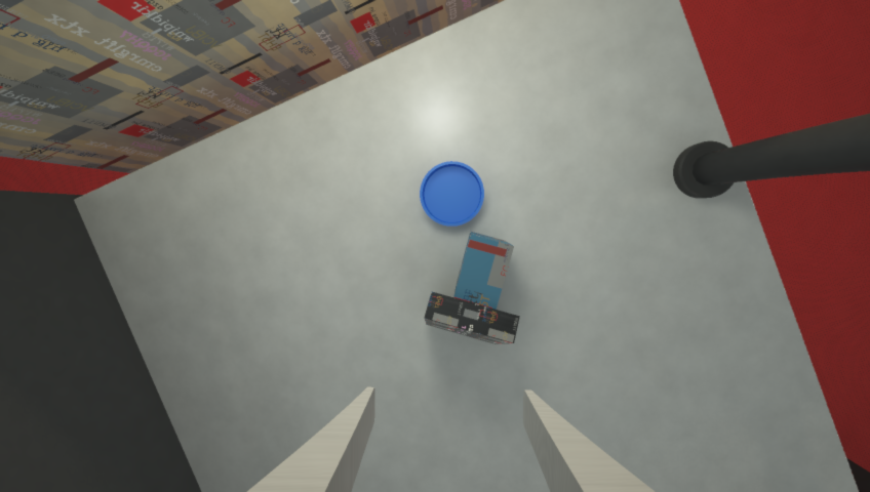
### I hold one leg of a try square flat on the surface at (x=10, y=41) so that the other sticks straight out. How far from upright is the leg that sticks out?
Around 90°.

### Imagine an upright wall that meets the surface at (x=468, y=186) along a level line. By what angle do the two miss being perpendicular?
Around 0°.

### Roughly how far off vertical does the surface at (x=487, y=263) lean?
Around 90°.

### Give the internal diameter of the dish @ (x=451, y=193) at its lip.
Around 10 cm.

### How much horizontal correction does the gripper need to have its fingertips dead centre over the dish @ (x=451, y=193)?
Around 12 cm.

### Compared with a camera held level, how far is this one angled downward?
Around 83°.

